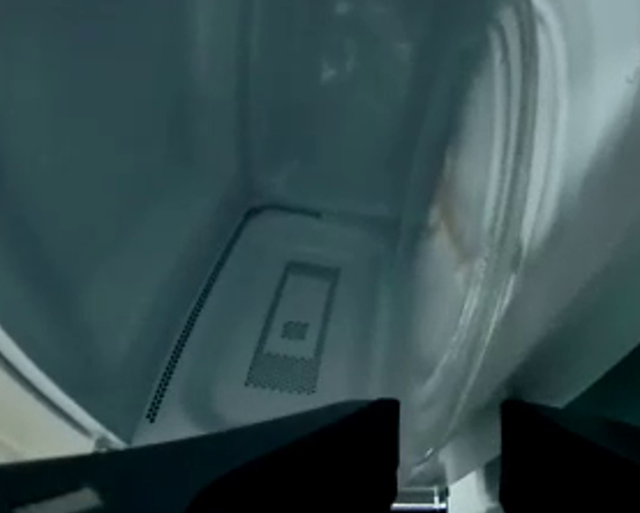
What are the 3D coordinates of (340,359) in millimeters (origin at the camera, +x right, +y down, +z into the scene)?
(15, 85, 291)

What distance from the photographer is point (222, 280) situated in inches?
12.84

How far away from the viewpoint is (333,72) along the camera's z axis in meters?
0.280

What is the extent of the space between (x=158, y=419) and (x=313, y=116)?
10.45 inches

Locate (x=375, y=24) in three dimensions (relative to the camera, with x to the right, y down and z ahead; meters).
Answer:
(0.032, -0.181, 0.242)

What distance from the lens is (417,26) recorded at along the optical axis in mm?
234

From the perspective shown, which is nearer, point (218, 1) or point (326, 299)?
point (218, 1)

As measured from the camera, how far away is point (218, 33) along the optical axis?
0.256 metres

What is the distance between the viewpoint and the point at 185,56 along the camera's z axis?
0.818 ft

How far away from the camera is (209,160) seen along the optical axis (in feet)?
1.045

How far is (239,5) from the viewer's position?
248 millimetres

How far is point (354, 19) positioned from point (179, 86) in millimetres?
143

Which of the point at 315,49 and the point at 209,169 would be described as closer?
the point at 315,49

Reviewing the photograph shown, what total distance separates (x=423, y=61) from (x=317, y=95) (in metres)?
0.098

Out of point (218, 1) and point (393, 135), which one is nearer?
point (218, 1)

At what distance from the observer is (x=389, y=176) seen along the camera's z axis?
341mm

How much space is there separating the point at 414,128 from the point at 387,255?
5.13 inches
